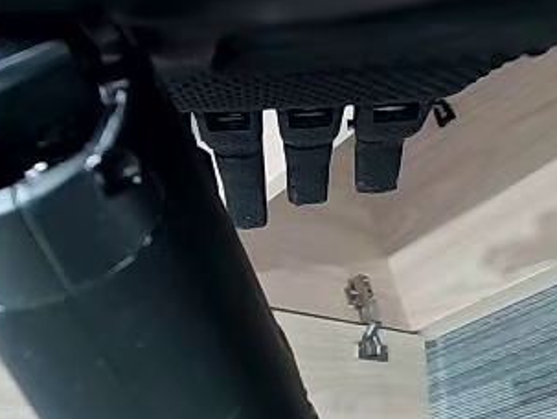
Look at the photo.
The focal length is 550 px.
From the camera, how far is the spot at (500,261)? 0.635 meters
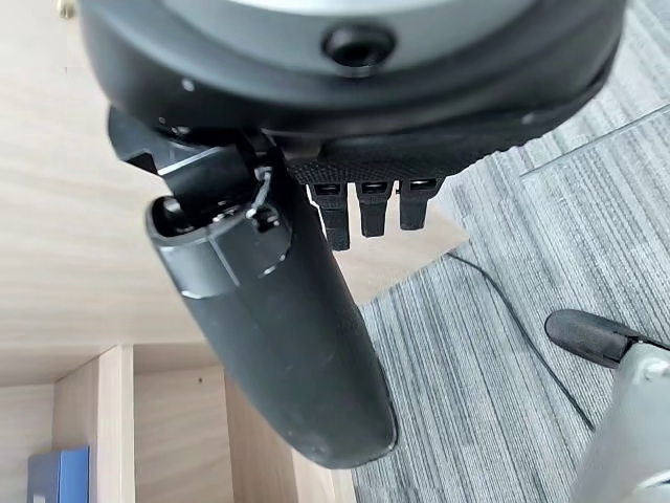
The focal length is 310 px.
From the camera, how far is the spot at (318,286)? 0.071 meters
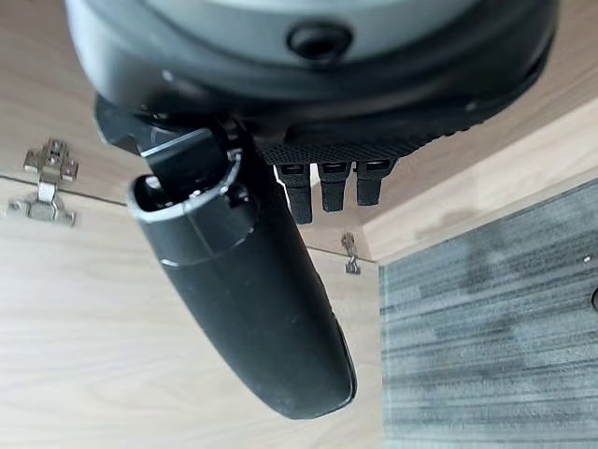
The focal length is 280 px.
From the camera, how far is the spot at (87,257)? 0.344 meters
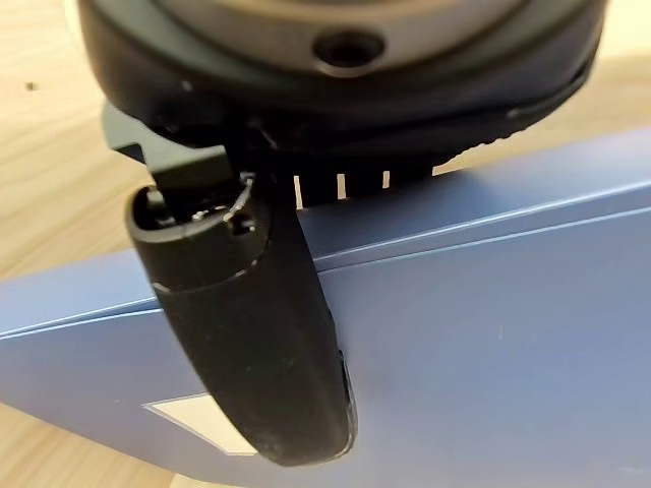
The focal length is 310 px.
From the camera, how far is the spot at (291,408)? 0.086 meters
